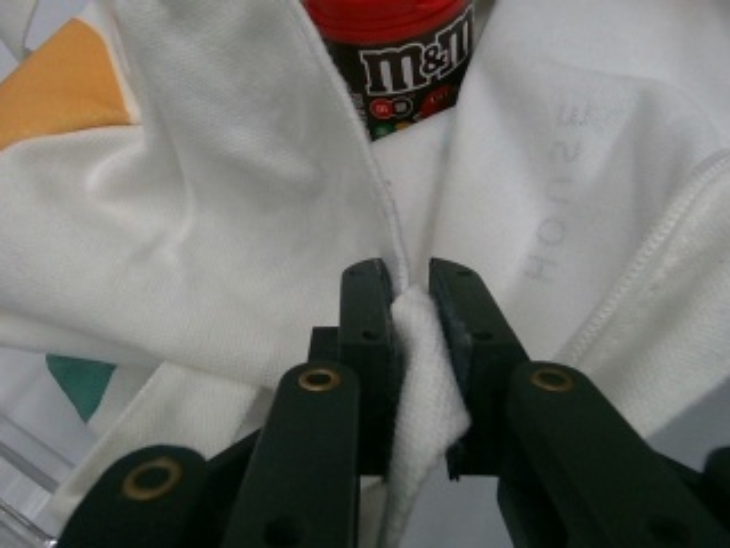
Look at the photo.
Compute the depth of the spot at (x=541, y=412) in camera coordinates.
64 mm
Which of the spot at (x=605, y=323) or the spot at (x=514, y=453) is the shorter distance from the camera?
The spot at (x=514, y=453)
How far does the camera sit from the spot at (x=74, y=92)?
131 mm
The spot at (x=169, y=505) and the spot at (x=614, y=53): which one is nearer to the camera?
The spot at (x=169, y=505)
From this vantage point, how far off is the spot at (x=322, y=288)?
125 mm
